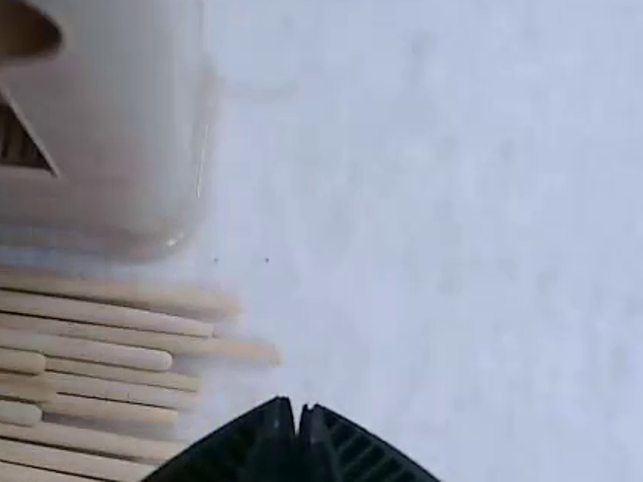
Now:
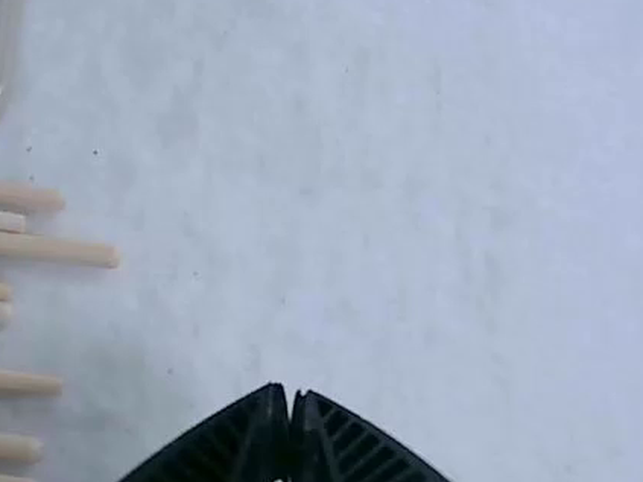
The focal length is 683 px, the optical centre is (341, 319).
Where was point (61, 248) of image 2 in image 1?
[238, 350]
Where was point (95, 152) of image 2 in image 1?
[266, 260]
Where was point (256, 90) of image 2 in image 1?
[403, 192]
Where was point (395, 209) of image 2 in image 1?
[523, 304]
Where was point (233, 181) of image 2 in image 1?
[378, 282]
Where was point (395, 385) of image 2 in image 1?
[506, 472]
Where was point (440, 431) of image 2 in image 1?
out of view
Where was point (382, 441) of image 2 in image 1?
on the gripper
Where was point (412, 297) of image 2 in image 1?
[530, 390]
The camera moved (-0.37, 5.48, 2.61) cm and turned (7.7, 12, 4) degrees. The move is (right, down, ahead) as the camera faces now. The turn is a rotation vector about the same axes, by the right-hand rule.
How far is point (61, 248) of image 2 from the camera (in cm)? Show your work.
Same point in image 1: (238, 350)
Lens distortion: small
Without the rotation = (238, 350) rotated by (-7.7, -12, -4) degrees = (87, 461)
Shift in y = 461 - 248 = 213 px
Pixels from centre = 461 - 319 = 142 px
Depth = (focal length * move down - pixels from centre * move ahead) / shift = (683 * 5.48 - 142 * 2.61) / 213 = (3742.84 - 370.62) / 213 = 3372.22 / 213 = 15.8 cm
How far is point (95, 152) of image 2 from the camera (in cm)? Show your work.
Same point in image 1: (266, 260)
Lens distortion: small
Without the rotation = (266, 260) rotated by (-7.7, -12, -4) degrees = (115, 362)
Shift in y = 362 - 152 = 210 px
Pixels from centre = 362 - 319 = 43 px
Depth = (focal length * move down - pixels from centre * move ahead) / shift = (683 * 5.48 - 43 * 2.61) / 210 = (3742.84 - 112.23) / 210 = 3630.61 / 210 = 17.3 cm
